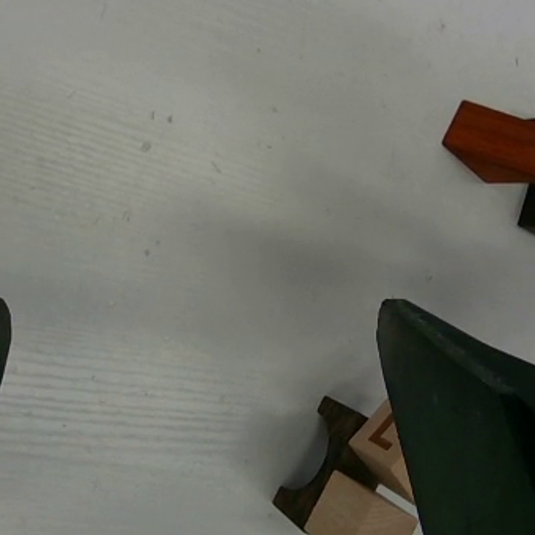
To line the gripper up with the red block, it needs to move 16.5 centimetres right.
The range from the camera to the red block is 32.2 centimetres.
